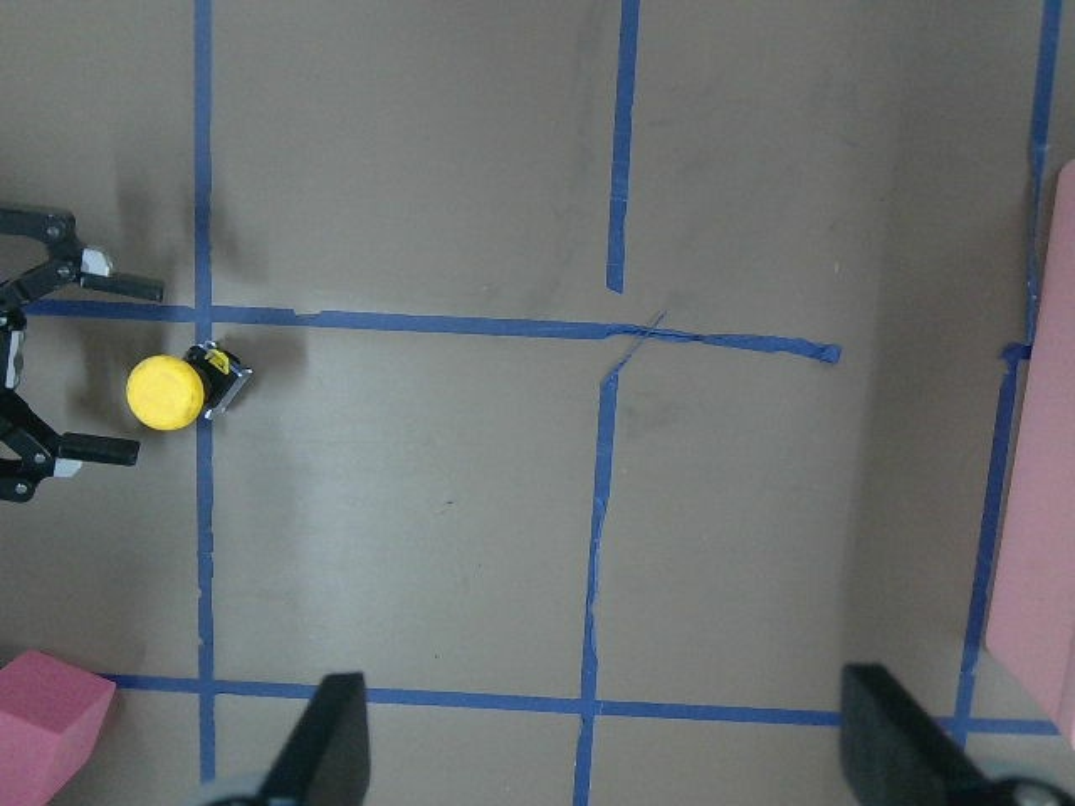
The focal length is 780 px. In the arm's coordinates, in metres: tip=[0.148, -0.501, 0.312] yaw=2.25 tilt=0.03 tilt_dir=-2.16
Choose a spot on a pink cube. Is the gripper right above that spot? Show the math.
Pink cube: pixel (54, 704)
Where the gripper would land: (570, 462)
Gap right in the image ≈ -0.311 m
Gap up in the image ≈ -0.136 m
Image right, in the arm's axes = (cos(yaw), sin(yaw)) = (cos(2.25), sin(2.25)) = (-0.628, 0.778)
Image up, in the arm's axes = (-sin(yaw), cos(yaw)) = (-0.778, -0.628)
Move = gap right * image right + gap up * image up = -0.311 * (-0.628, 0.778) + (-0.136) * (-0.778, -0.628) = (0.301, -0.157) m
Target = tip + move = (0.148, -0.501) + (0.301, -0.157) = (0.449, -0.658) m
Distance to move = sqrt(0.301^2 + (-0.157)^2) = 0.339 m
Lined up (within 0.02 m)? 0.339 >= 0.02, so no
